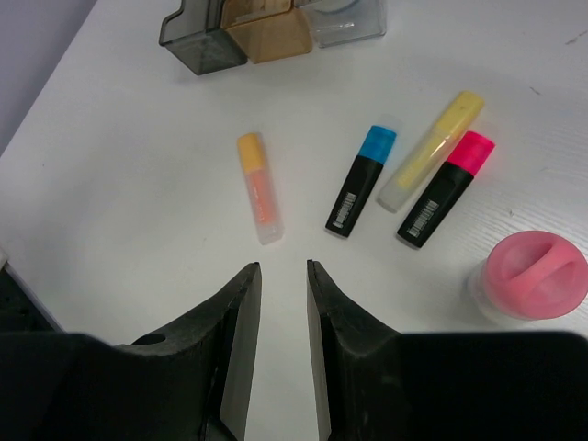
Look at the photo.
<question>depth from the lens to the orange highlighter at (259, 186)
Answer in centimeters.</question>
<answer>36.0</answer>
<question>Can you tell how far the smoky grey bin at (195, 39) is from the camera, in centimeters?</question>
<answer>38.3</answer>
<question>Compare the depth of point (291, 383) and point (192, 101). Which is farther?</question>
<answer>point (192, 101)</answer>
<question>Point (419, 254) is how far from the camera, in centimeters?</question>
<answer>30.2</answer>
